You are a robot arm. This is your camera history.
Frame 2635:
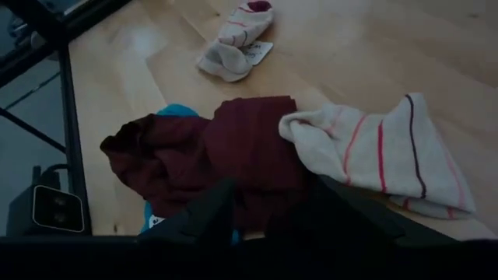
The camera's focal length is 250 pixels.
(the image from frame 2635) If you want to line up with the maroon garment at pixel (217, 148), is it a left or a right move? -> left
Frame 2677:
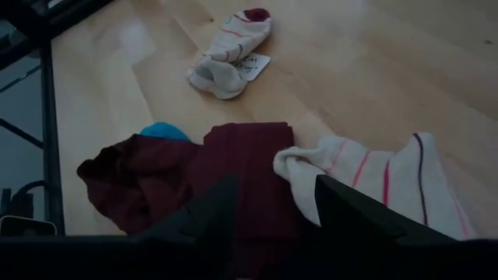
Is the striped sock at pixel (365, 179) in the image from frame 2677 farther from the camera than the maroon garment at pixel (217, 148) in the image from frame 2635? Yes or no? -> No.
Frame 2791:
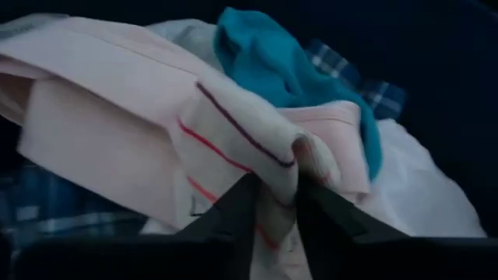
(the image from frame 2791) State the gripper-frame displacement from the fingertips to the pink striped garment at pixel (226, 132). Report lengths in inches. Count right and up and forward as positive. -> [-0.8, +0.9, +0.0]
